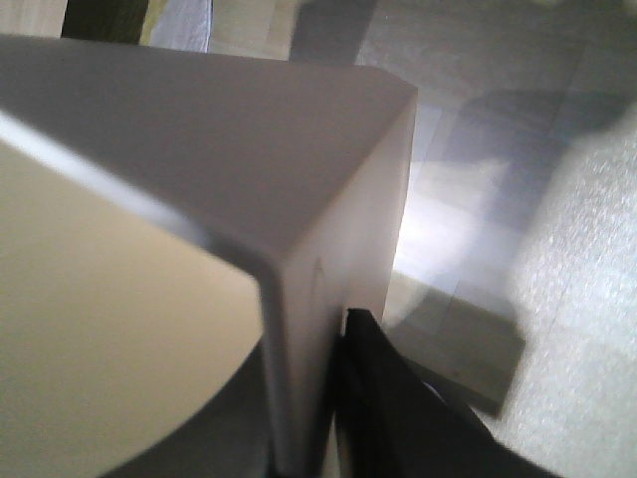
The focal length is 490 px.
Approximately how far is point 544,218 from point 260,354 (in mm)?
640

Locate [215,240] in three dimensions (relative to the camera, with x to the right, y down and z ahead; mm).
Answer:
(-12, 2, 58)

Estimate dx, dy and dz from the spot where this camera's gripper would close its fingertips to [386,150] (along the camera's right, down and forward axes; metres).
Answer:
(0.018, -0.050, 0.011)

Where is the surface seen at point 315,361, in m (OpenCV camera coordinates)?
(-0.001, 0.024, 0.087)

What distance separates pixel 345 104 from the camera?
145 mm

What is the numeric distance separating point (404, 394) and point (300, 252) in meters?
0.036

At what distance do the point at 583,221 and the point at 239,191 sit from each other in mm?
656

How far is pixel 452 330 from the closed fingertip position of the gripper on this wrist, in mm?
609

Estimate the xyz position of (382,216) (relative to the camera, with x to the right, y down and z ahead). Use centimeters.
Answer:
(2.1, -0.2, 16.4)

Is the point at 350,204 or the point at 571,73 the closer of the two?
the point at 350,204

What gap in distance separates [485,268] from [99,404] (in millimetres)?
526

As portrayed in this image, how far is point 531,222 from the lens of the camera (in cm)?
66.0

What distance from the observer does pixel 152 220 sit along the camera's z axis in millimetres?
62

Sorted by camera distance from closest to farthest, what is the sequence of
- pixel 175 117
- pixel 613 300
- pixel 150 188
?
1. pixel 150 188
2. pixel 175 117
3. pixel 613 300

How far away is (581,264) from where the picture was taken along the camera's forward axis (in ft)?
2.062

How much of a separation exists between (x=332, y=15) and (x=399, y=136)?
63.3 cm

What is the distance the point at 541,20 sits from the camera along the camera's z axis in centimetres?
61.3

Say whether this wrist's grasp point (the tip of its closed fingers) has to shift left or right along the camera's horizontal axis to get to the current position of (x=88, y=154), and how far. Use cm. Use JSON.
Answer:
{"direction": "left", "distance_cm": 3.1}

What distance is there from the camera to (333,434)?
122 millimetres

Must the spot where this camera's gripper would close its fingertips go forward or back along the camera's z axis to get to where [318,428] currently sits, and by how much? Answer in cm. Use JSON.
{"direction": "back", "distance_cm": 2.4}

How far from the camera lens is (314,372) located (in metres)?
0.088

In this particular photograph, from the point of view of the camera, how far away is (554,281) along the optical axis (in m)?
0.641

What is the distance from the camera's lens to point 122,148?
0.234ft

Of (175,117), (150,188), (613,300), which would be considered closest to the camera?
(150,188)

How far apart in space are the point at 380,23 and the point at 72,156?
27.71 inches

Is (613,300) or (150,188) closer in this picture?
(150,188)

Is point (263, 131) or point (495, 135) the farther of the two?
point (495, 135)
